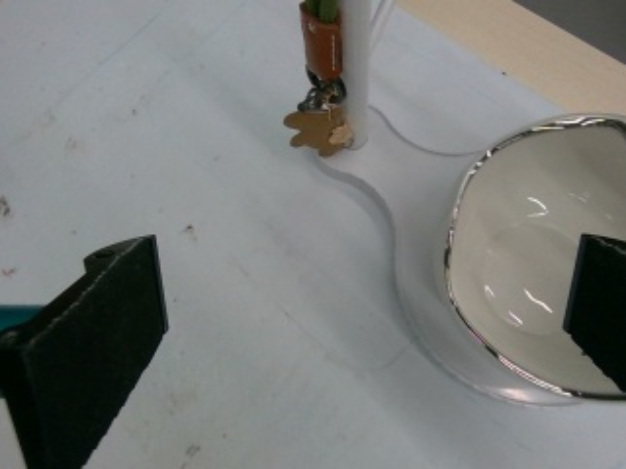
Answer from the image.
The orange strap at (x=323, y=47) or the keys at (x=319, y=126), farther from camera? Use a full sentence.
In terms of distance to the camera, between the orange strap at (x=323, y=47) and the keys at (x=319, y=126) the larger belongs to the keys.
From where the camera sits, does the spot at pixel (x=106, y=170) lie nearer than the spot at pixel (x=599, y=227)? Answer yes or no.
No
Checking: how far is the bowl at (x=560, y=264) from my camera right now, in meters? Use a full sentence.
The distance between the lens and the bowl at (x=560, y=264) is 0.255 m.
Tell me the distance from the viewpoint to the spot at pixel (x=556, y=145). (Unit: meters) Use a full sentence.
The camera sees the spot at pixel (x=556, y=145) at a depth of 0.198 m.
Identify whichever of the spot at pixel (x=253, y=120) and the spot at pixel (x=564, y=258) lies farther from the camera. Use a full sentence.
As for the spot at pixel (x=253, y=120) and the spot at pixel (x=564, y=258), the farther away is the spot at pixel (x=253, y=120).
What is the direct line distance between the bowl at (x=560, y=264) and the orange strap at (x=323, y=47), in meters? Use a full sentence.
In the real scene, the bowl at (x=560, y=264) and the orange strap at (x=323, y=47) are separated by 0.188 m, point to point.
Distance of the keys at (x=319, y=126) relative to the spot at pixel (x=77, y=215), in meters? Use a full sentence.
As the crow flies, the spot at pixel (x=77, y=215) to the keys at (x=319, y=126) is 0.196 m.
